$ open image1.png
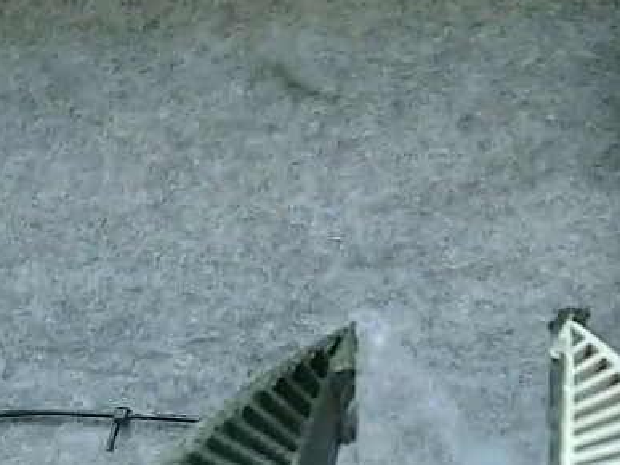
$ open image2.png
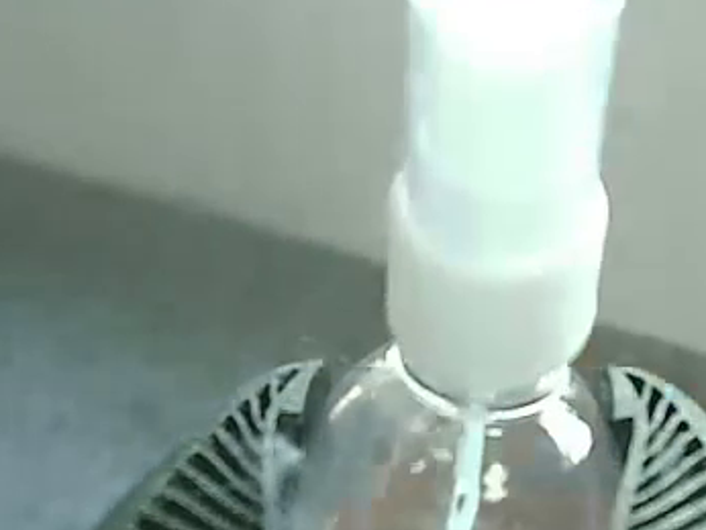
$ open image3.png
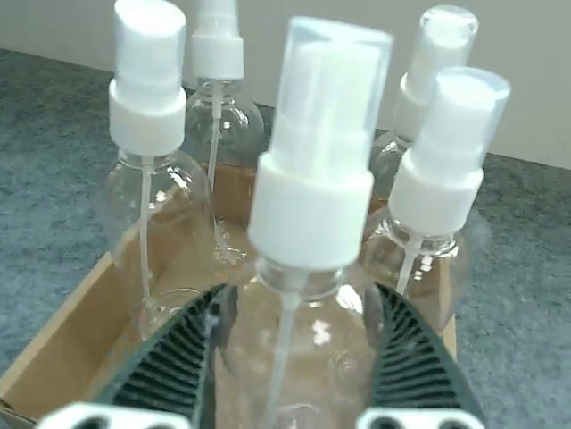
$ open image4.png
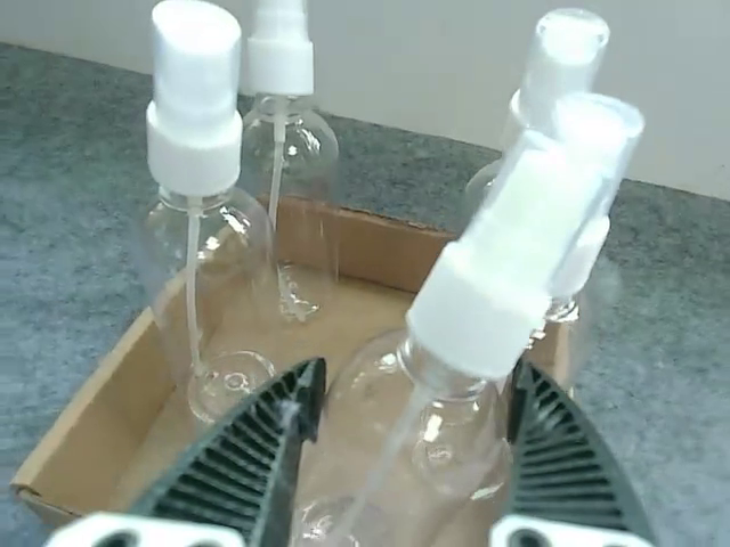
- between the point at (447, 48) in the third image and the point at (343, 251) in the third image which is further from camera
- The point at (447, 48) in the third image.
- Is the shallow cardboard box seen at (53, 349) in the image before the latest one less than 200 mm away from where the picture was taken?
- Yep.
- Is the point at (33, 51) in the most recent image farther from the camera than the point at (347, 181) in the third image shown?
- Yep.
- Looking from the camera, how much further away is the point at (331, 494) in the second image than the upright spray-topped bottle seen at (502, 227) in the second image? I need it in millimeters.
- 27 mm.
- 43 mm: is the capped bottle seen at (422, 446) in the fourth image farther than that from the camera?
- Yep.
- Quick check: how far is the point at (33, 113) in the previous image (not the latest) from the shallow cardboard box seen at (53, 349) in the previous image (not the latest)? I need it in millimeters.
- 272 mm.
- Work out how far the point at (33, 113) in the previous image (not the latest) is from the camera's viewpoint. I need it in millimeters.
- 344 mm.
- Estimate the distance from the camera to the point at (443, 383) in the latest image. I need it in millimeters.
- 96 mm.
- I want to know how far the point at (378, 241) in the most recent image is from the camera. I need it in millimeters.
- 243 mm.
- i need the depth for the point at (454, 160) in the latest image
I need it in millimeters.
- 355 mm.
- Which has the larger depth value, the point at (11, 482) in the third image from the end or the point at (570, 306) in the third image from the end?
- The point at (11, 482) in the third image from the end.
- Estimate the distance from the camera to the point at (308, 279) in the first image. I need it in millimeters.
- 245 mm.
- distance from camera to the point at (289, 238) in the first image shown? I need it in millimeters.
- 253 mm.
